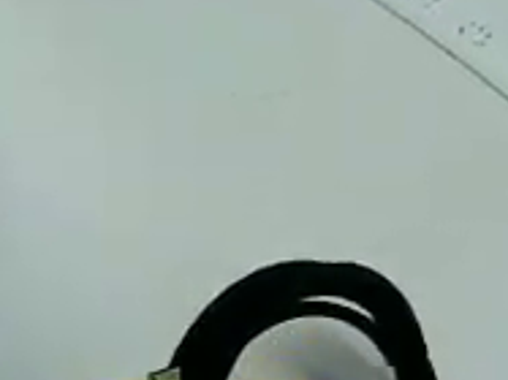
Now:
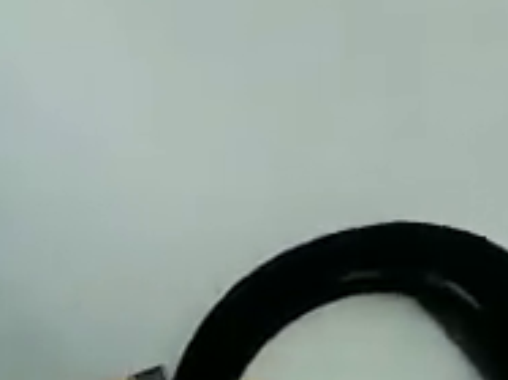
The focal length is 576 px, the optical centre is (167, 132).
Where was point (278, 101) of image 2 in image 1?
[169, 210]
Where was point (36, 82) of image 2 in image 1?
out of view
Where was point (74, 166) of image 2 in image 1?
[15, 256]
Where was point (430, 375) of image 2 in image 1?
out of view
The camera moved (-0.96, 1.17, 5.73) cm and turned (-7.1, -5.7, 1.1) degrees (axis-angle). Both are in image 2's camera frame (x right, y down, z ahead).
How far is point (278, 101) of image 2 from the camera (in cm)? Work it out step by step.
Match in image 1: (169, 210)
Lens distortion: small
Without the rotation = (169, 210) rotated by (7.1, 5.7, -1.1) degrees = (227, 138)
Disparity in x = 227 - 278 = -51 px
Pixels from centre = 227 - 167 = 60 px
Depth = (focal length · move right - pixels from centre · move ahead) / disparity = (576 · (-0.96) - 60 · 5.73) / (-51) = (-552.96 - 343.8) / (-51) = -896.76 / (-51) = 17.6 cm
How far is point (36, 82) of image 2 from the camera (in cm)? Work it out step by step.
Match in image 1: out of view, so can't triangulate
Depth ≈ 18.3 cm
